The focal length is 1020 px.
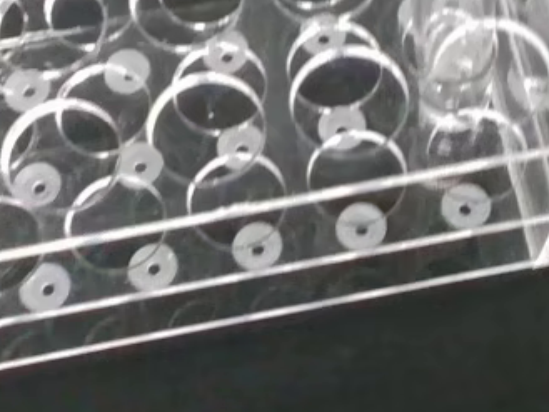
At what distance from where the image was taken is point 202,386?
0.227 meters

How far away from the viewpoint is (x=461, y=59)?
204 mm

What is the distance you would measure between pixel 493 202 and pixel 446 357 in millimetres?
37

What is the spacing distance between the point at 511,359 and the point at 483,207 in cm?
3.5

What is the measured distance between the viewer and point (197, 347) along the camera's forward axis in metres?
0.230

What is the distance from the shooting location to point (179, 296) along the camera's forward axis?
23.4 centimetres

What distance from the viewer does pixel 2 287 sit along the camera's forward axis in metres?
0.235

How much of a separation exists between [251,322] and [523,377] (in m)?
0.062

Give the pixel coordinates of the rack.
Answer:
[204,184]

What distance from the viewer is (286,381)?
226mm

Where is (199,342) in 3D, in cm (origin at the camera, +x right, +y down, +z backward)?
(-1.7, 3.1, -23.1)

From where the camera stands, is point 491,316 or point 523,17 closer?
point 523,17

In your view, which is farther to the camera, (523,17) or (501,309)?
(501,309)

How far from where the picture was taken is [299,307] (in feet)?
0.755

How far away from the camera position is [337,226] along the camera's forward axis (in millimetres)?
234

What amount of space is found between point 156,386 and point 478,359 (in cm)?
7.2

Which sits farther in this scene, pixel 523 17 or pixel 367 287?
pixel 367 287

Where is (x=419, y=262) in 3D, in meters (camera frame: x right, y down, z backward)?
(0.033, 0.013, -0.231)
